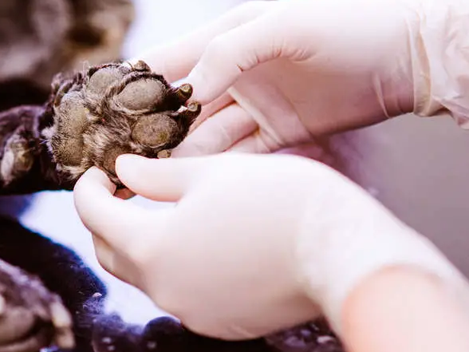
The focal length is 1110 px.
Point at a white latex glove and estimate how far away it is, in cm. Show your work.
Pixel: (250, 239)
Edges: (81, 217), (464, 278)
Size in pixels = √((464 − 81)² + (278 − 217)²) = 388 px
Physical size ≈ 17.0 cm
Distance from the camera = focal length × physical size ÷ size in pixels = 1110 × 17.0 ÷ 388 = 48.6 cm
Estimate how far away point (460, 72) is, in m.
0.59
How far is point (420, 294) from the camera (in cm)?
44.9
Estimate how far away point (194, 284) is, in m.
0.50
